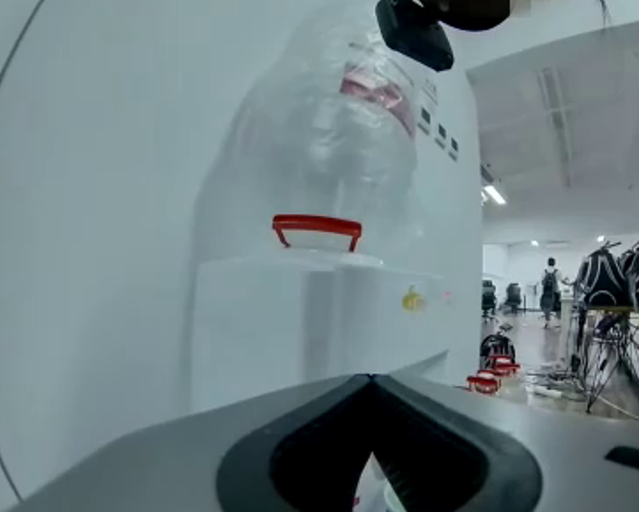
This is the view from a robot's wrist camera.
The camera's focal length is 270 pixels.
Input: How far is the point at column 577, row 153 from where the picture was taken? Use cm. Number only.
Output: 291.0
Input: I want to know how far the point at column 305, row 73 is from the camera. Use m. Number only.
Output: 0.352
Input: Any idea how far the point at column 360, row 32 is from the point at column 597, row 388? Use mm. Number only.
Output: 3312
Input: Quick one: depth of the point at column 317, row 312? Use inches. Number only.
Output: 8.1
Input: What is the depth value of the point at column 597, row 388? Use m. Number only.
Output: 1.568
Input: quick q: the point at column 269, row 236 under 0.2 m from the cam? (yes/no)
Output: no
